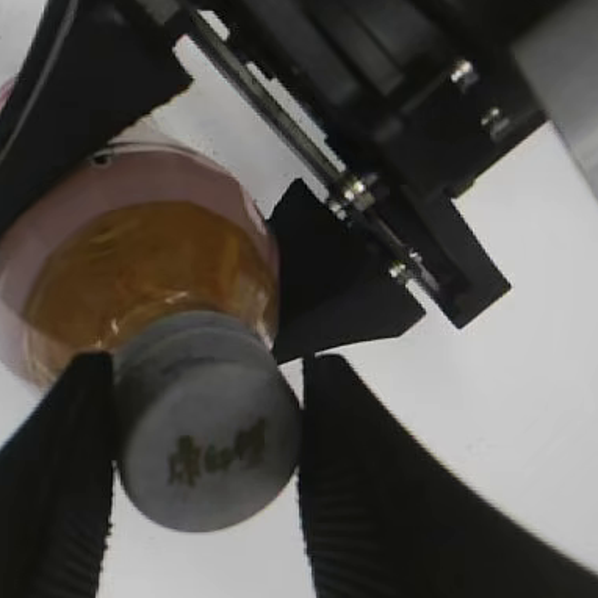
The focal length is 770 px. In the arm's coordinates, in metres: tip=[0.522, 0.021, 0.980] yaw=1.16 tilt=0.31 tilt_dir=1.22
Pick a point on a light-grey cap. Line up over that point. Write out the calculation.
Light-grey cap: at (205, 431)
Where the gripper would land: (210, 417)
Offset right in the picture ~ -0.004 m
Offset up in the picture ~ 0.005 m
Picture right, in the arm's axes = (cos(yaw), sin(yaw)) = (cos(1.16), sin(1.16)) = (0.399, 0.917)
Picture up, in the arm's axes = (-sin(yaw), cos(yaw)) = (-0.917, 0.399)
Move = offset right * picture right + offset up * picture up = -0.004 * (0.399, 0.917) + 0.005 * (-0.917, 0.399) = (-0.006, -0.002) m
Goal = tip + move = (0.522, 0.021) + (-0.006, -0.002) = (0.516, 0.019) m
Length of the move = sqrt((-0.006)**2 + (-0.002)**2) = 0.006 m
Lined up already (within 0.02 m)? 0.006 < 0.02, so yes
